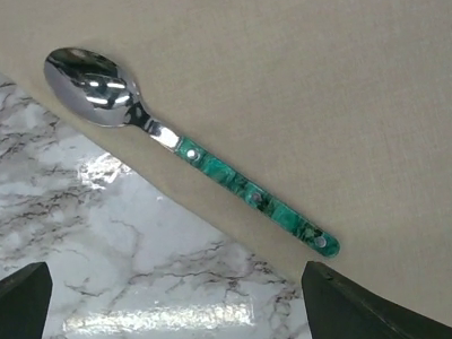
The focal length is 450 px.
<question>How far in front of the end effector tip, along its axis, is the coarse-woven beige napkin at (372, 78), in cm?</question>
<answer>13.9</answer>
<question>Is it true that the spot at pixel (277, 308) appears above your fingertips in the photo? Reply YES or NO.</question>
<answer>NO</answer>
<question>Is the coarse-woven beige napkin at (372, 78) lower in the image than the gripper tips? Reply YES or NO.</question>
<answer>NO</answer>
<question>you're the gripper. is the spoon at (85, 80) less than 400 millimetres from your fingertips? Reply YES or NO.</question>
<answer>YES</answer>
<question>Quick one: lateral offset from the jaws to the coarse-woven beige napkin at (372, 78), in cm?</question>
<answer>right: 10.9</answer>
